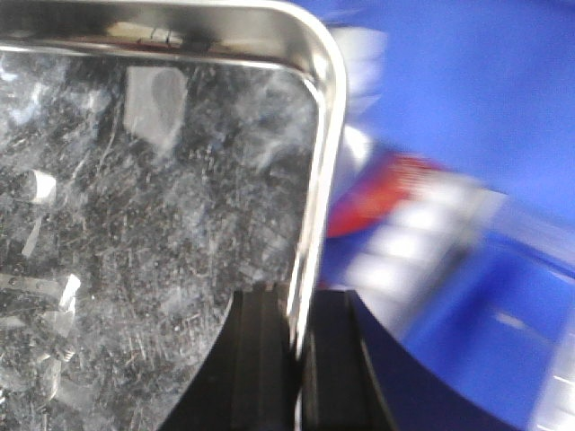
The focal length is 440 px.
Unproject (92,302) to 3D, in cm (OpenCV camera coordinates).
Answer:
(-6.5, 3.4, 14.8)

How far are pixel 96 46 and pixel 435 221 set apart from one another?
0.248 metres

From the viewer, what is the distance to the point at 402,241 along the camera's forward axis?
13.35 inches

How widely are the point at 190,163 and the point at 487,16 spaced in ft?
0.705

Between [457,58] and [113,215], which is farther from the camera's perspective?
[457,58]

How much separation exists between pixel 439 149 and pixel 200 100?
0.746 ft

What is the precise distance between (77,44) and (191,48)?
0.054 metres

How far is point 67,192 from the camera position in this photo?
6.42 inches

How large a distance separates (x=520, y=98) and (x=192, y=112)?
0.728 feet

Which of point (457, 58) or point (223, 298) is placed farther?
point (457, 58)

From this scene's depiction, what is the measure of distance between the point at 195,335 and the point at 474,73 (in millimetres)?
247

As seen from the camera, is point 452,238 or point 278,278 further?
point 452,238

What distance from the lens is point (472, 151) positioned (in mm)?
325

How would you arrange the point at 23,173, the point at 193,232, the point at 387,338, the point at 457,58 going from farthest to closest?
the point at 457,58 → the point at 23,173 → the point at 193,232 → the point at 387,338

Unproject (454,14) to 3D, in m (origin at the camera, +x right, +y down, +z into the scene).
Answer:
(0.104, -0.116, 0.282)

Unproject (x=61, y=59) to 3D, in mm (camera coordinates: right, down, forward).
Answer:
(-95, -59, 188)

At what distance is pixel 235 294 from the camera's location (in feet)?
0.357

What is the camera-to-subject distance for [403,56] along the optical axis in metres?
0.317

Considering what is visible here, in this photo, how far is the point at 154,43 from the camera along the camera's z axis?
0.586 feet

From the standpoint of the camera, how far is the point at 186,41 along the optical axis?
0.173 meters

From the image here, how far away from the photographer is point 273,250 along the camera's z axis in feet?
0.487

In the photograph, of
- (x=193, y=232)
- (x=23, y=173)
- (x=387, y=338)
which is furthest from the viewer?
(x=23, y=173)

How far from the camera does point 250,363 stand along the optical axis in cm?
8.5
